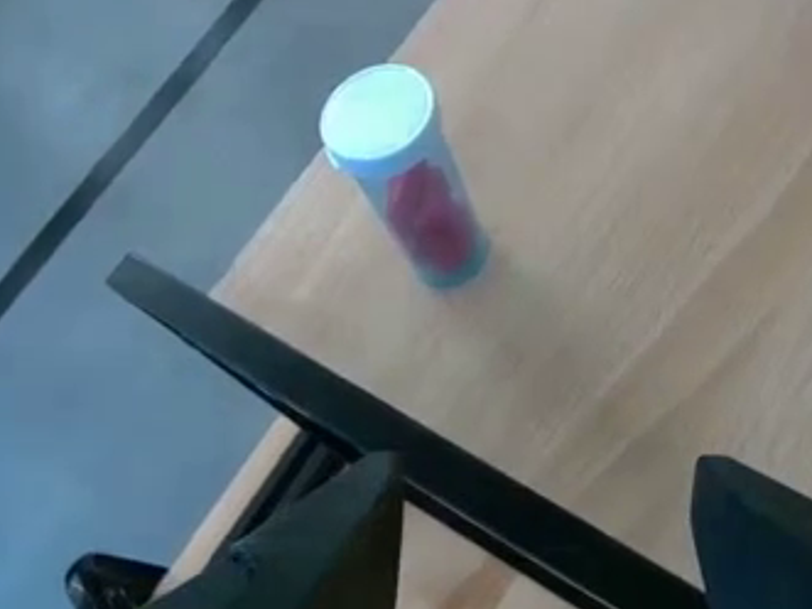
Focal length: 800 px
gripper-frame vertical shift to the small bottle: Up by 0.04 m.
remaining fingertip advance to the small bottle: 0.08 m.
required lateral move for the small bottle: Left.
